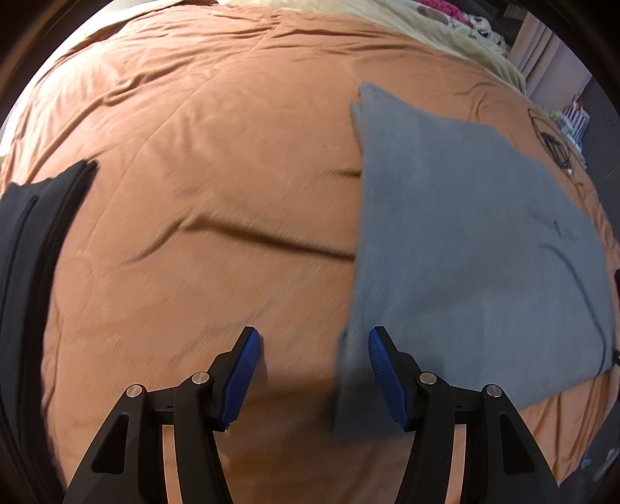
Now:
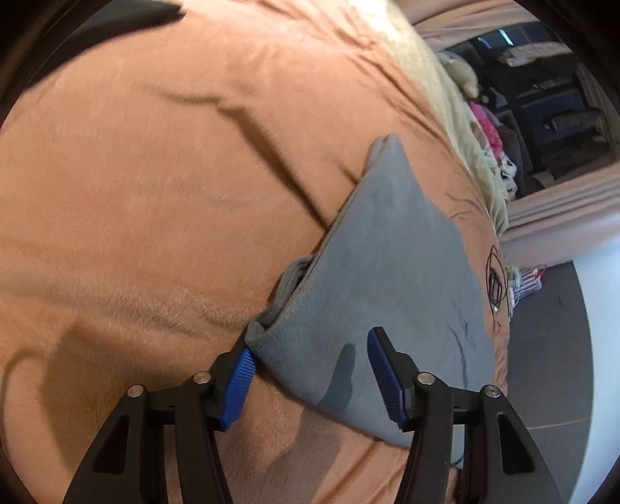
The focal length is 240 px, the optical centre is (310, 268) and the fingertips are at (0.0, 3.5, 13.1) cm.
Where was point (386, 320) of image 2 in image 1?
[465, 314]
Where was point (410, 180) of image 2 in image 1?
[412, 117]
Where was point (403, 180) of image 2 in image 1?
[405, 125]
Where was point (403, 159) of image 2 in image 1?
[390, 101]
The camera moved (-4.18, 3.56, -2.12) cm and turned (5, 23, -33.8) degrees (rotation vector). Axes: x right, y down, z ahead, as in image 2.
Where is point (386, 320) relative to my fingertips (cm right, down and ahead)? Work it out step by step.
Same point in image 1: (465, 314)
Lens distortion: too large to triangulate
Estimated depth ≈ 17.5 cm
Right of the camera ≈ 5.8 cm
Down from the camera ≈ 4.0 cm
Offset = (right, down, depth) - fingertips = (5.8, 4.0, 17.5) - (0.0, 3.5, 13.1) = (5.8, 0.5, 4.4) cm
Between the fingers? no
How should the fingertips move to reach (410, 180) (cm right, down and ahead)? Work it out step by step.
Same point in image 1: (412, 117)
Lens distortion: too large to triangulate
Estimated depth ≈ 26.2 cm
Right of the camera ≈ 12.2 cm
Down from the camera ≈ -10.7 cm
Offset = (right, down, depth) - fingertips = (12.2, -10.7, 26.2) - (0.0, 3.5, 13.1) = (12.2, -14.2, 13.1) cm
Between the fingers? no
